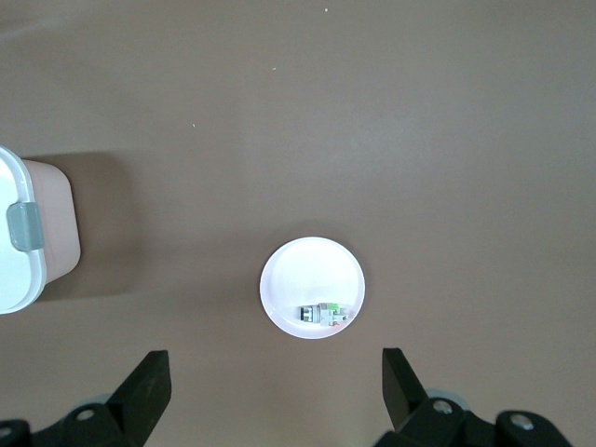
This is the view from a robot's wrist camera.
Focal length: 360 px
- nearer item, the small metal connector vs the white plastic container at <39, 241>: white plastic container
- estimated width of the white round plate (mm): 185
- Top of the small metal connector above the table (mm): 30
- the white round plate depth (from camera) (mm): 643
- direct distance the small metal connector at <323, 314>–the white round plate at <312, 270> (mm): 78
